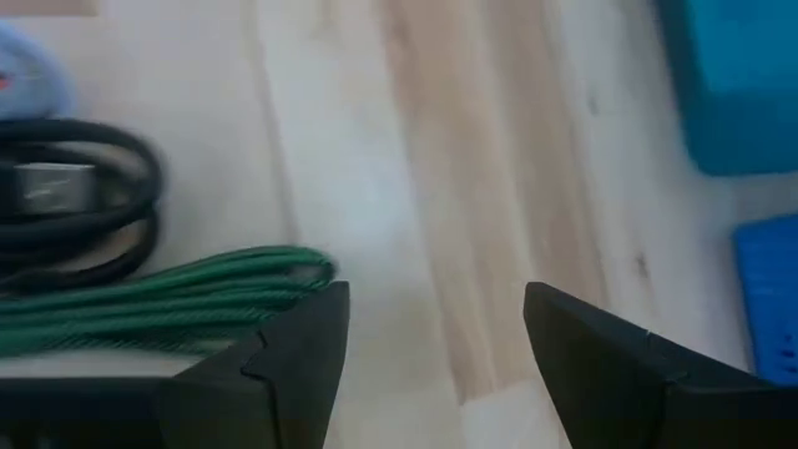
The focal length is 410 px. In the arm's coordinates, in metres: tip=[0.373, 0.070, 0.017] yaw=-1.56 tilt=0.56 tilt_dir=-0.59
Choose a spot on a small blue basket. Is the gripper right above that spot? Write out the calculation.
Small blue basket: at (766, 238)
Going straight down, the gripper lands at: (397, 289)
Error right in the picture ≈ 0.174 m
Error up in the picture ≈ 0.020 m
Picture right, in the arm's axes = (cos(yaw), sin(yaw)) = (cos(-1.56), sin(-1.56)) = (0.011, -1.000)
Picture up, in the arm's axes = (-sin(yaw), cos(yaw)) = (1.000, 0.011)
Move = error right * picture right + error up * picture up = 0.174 * (0.011, -1.000) + 0.020 * (1.000, 0.011) = (0.022, -0.174) m
Goal = tip + move = (0.373, 0.070) + (0.022, -0.174) = (0.395, -0.104) m
Length of the move = sqrt(0.022^2 + (-0.174)^2) = 0.175 m
Lined up (within 0.02 m)? 0.175 >= 0.02, so no
